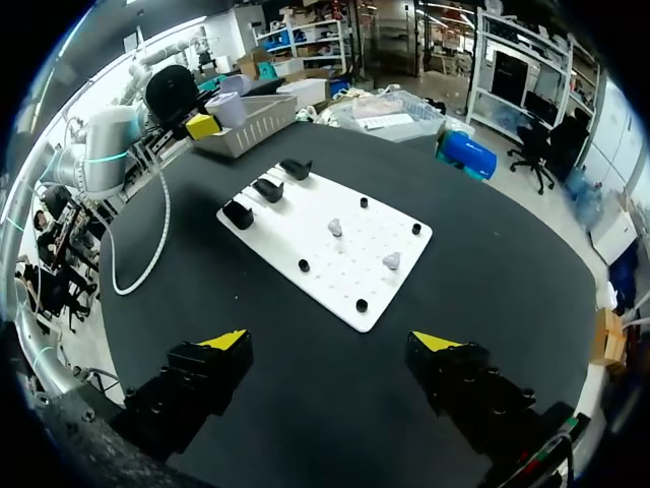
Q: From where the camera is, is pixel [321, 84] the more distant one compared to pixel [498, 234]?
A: Yep.
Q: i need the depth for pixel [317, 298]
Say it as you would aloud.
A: Nine inches.
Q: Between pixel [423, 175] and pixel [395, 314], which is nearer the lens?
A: Pixel [395, 314].
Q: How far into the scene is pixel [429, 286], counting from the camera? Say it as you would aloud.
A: Nine inches.
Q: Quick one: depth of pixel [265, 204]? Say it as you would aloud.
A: Twelve inches.
